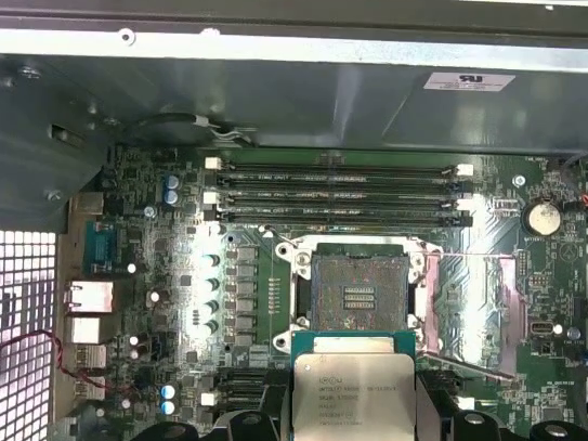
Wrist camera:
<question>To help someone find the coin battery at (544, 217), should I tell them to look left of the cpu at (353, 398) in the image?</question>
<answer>No.</answer>
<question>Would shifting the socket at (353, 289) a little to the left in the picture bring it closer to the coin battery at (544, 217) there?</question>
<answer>No.</answer>
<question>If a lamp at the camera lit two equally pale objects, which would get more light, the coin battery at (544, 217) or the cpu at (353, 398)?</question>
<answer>The cpu.</answer>
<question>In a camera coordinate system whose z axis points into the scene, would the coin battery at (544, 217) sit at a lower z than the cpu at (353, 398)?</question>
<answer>No.</answer>
